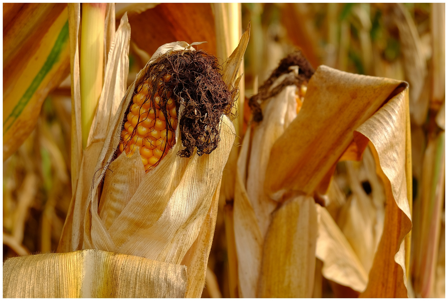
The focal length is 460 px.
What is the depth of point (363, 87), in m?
0.297
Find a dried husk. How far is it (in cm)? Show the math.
Position in the image: (95, 132)
Edge pixels: (68, 250), (124, 15)
Size in the image = √((124 - 68)² + (250 - 15)²) = 242 px
Actual size ≈ 14.5 cm
Depth = focal length × actual size / size in the image = 460 × 14.5 / 242 = 27.6 cm
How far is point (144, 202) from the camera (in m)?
0.235
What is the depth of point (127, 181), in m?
0.240
